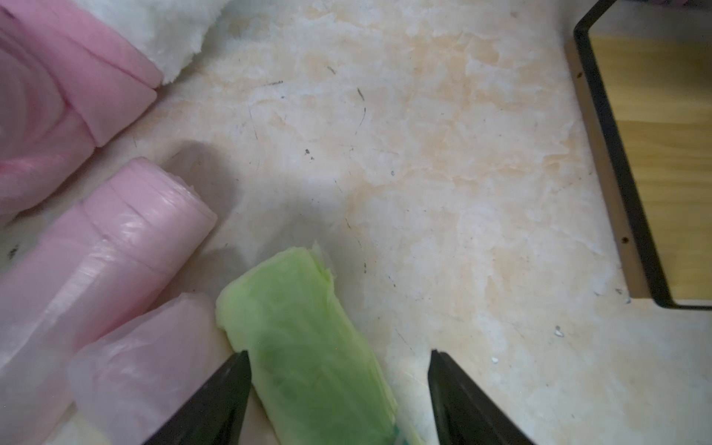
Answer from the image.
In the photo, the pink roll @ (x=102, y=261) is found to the left of the gripper.
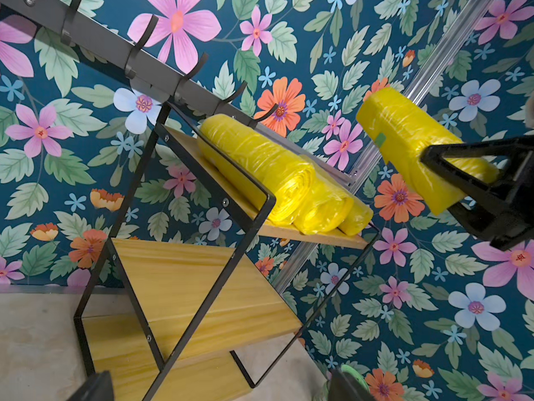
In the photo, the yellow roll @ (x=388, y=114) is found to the right of the gripper.
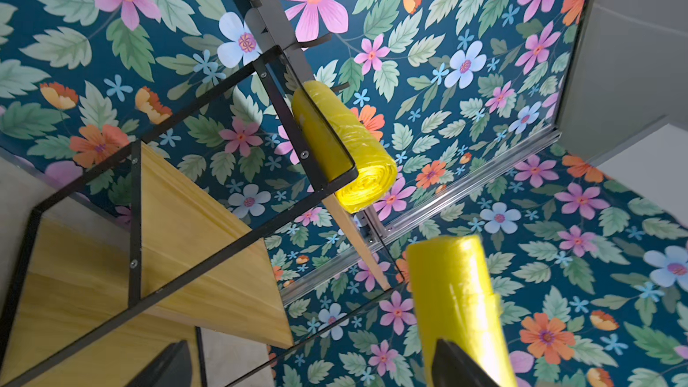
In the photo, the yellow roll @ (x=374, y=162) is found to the right of the gripper.
